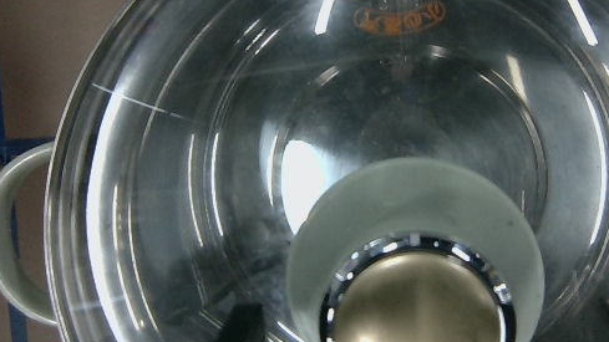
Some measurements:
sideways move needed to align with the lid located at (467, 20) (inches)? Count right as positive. +0.9
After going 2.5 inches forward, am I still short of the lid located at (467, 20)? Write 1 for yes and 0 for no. 1
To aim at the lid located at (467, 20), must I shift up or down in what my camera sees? up
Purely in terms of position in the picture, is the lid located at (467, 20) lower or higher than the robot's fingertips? higher
